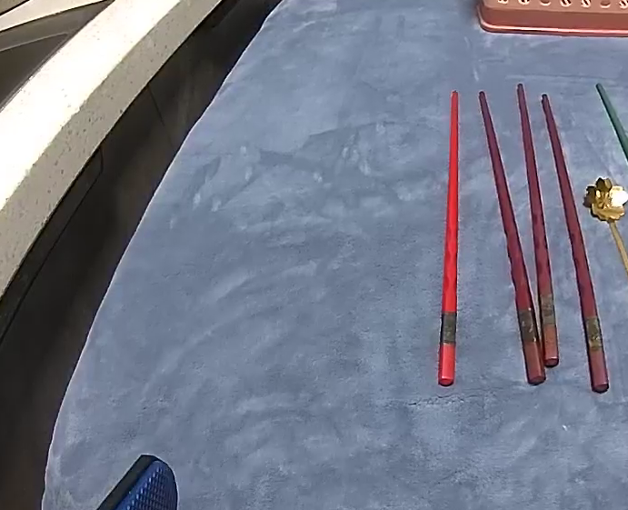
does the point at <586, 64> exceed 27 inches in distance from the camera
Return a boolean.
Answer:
False
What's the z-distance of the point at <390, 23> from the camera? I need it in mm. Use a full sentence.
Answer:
In this image, the depth of the point at <390, 23> is roughly 509 millimetres.
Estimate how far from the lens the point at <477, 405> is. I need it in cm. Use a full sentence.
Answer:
Measured from the camera, the point at <477, 405> is 25.1 centimetres away.
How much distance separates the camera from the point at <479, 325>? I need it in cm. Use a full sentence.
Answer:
From the lens, the point at <479, 325> is about 27.9 centimetres away.
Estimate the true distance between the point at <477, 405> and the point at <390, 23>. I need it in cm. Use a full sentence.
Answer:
A string stretched from the point at <477, 405> to the point at <390, 23> would measure 39.5 centimetres.
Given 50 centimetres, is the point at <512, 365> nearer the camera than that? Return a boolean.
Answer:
True
